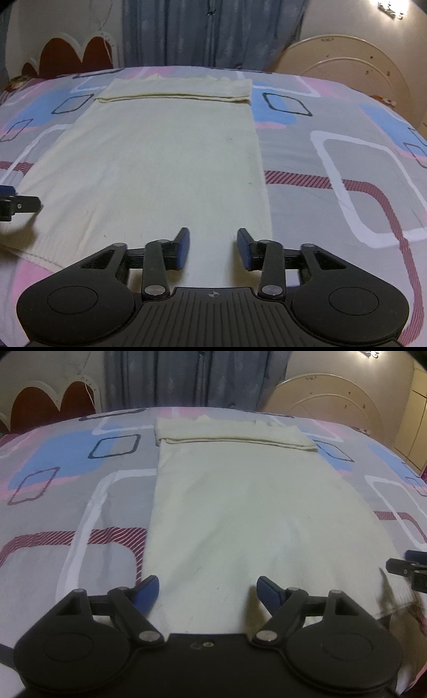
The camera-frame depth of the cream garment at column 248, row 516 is 22.7 centimeters.
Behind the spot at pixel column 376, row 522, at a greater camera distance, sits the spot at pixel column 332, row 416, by 111.4 centimeters.
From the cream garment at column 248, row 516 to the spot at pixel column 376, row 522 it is 23.7 centimeters.
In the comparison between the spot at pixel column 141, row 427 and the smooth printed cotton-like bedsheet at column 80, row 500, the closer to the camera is the smooth printed cotton-like bedsheet at column 80, row 500.
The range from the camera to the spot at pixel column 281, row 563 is 18.4 centimeters.
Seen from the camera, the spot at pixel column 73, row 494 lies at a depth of 24.0 centimeters.
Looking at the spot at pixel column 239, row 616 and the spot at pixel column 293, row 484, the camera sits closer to the spot at pixel column 239, row 616.
